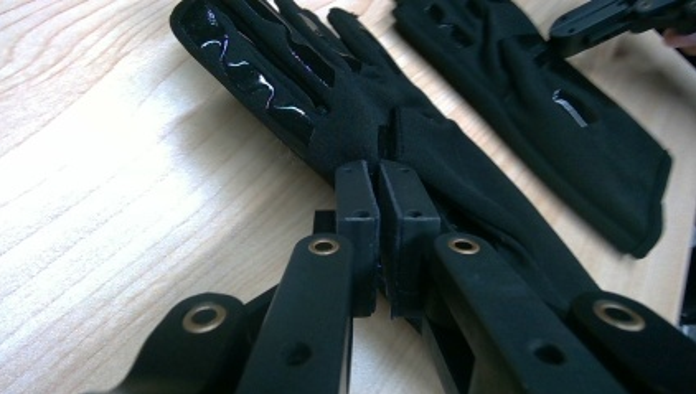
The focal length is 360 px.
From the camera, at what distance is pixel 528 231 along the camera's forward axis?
0.460 feet

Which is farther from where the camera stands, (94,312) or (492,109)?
(492,109)

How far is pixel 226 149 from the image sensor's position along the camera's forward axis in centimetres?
13.1

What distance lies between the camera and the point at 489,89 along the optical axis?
18.9 cm

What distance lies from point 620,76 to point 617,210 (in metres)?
0.144

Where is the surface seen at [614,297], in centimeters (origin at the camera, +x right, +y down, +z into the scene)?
(4.5, 1.7, 6.0)

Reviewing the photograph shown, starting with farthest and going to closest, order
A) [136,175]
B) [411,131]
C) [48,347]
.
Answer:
[411,131] > [136,175] > [48,347]

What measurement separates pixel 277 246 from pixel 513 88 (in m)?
0.160

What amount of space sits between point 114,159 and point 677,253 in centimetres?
28.4

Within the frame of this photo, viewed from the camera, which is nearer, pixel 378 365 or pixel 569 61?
pixel 378 365

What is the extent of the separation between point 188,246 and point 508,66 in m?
0.191

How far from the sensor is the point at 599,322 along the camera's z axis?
56mm

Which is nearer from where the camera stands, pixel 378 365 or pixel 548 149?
pixel 378 365

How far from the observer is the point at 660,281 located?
0.622ft

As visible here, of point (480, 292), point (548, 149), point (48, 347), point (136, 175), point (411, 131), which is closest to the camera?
point (480, 292)

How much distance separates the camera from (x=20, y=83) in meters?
0.114

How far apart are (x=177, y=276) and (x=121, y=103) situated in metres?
0.064

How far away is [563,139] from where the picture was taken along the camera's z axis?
0.184 meters

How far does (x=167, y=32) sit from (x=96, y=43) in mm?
25

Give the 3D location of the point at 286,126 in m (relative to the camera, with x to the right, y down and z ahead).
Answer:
(-0.021, -0.024, 0.122)

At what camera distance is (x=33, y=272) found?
0.316ft

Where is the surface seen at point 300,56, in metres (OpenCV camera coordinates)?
(-0.018, -0.055, 0.139)

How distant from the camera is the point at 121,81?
0.415 feet
